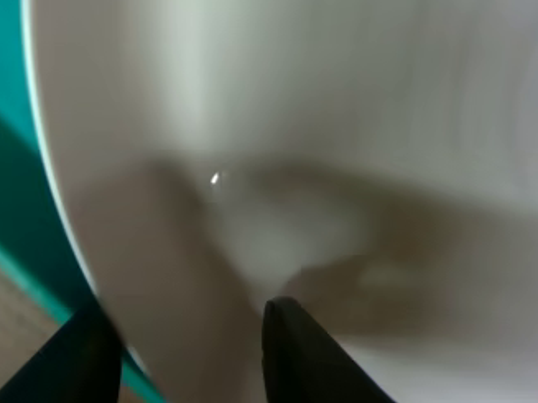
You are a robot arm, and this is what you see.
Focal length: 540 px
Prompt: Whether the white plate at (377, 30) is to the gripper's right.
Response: Yes

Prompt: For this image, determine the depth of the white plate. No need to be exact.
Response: 0.08m

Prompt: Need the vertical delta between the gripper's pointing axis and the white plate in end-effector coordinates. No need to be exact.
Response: Up: 0.05m

